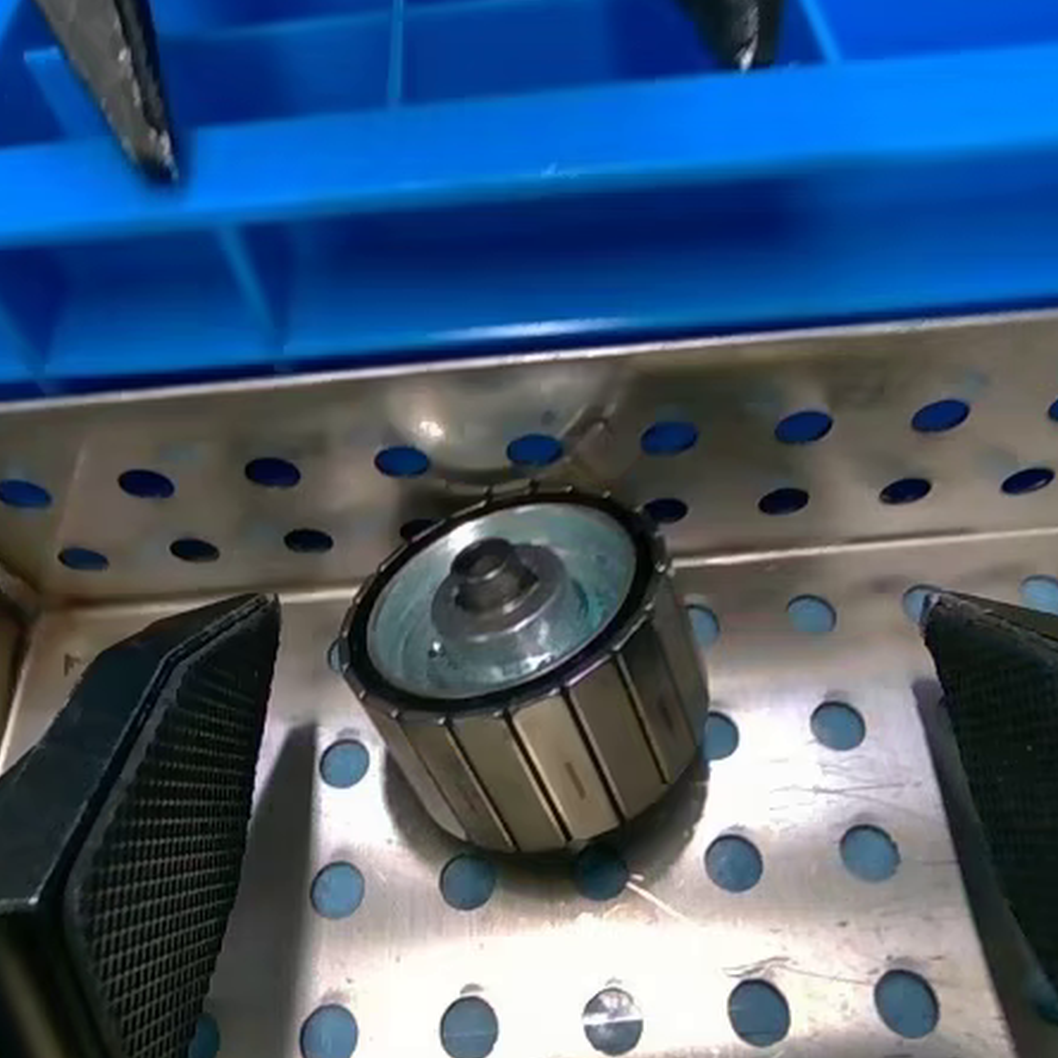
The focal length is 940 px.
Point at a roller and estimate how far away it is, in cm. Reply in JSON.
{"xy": [523, 687], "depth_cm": 8.4}
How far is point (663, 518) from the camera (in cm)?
11.5
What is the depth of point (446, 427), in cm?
9.9
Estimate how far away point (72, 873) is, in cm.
5.8
